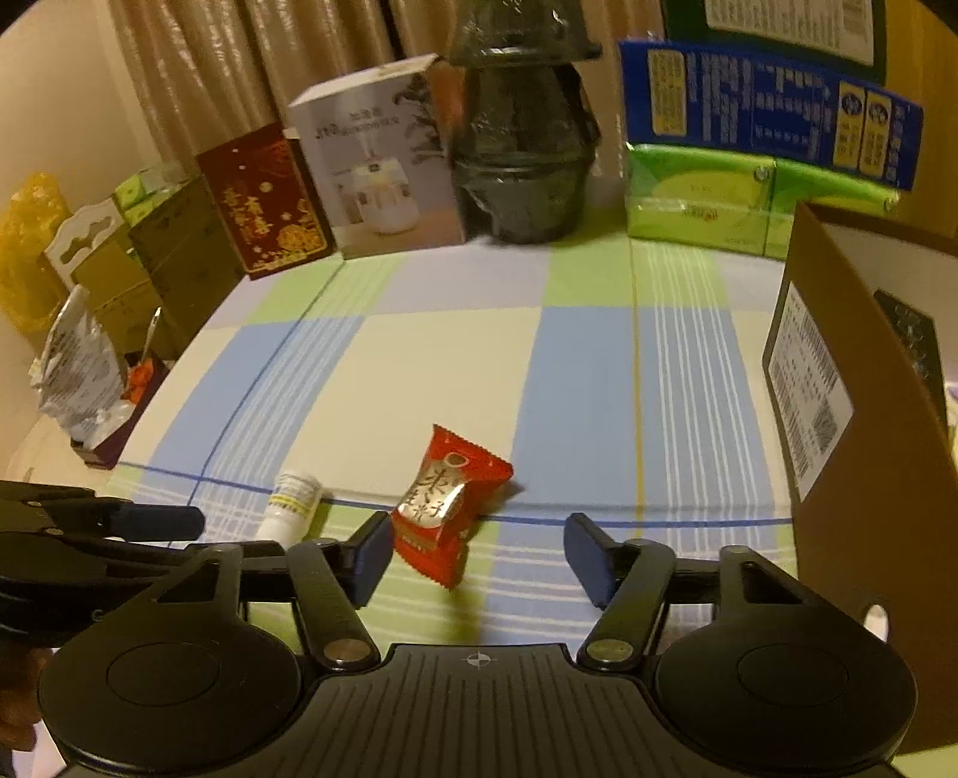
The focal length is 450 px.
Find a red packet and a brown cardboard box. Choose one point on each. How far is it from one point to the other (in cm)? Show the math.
Red packet: pixel (446, 509), depth: about 20.3 cm
Brown cardboard box: pixel (839, 389), depth: about 13.9 cm
Offset in the image plane: about 17.1 cm
Depth offset = 20.3 - 13.9 = 6.4 cm
Straight-line distance = sqrt(offset in the image plane^2 + depth offset^2) = sqrt(17.1^2 + 6.4^2) = 18.3 cm
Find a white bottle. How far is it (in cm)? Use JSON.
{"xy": [290, 503], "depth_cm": 22.1}
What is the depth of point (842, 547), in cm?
12.4
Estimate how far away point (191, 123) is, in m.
1.116
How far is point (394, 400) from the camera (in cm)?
28.6
